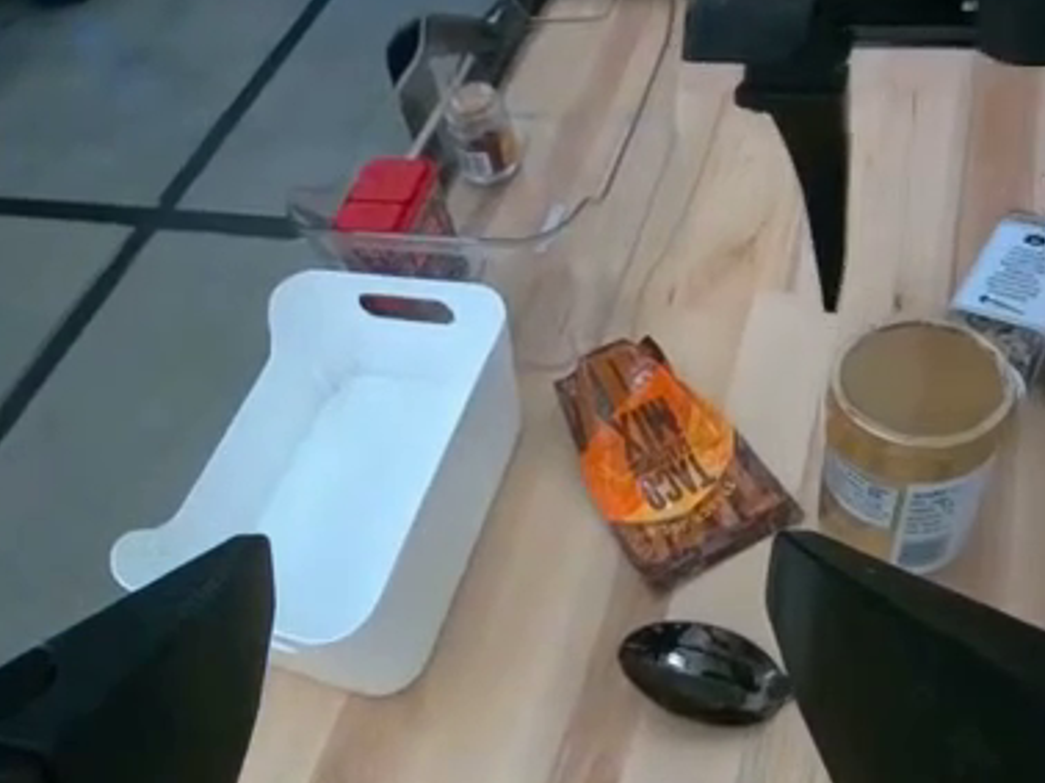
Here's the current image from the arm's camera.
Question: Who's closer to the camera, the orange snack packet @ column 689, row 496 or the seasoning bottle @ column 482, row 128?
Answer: orange snack packet

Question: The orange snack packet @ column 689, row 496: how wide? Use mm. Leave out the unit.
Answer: 77

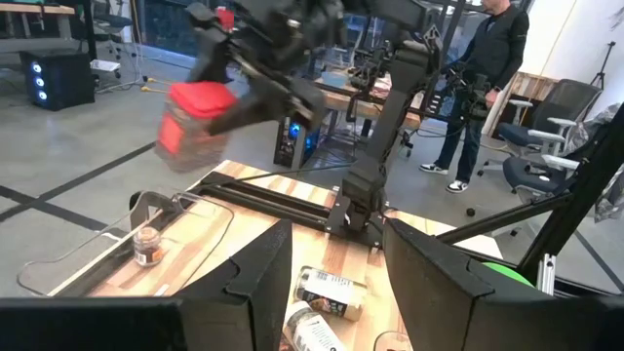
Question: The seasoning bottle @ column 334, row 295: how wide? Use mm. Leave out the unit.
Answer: 57

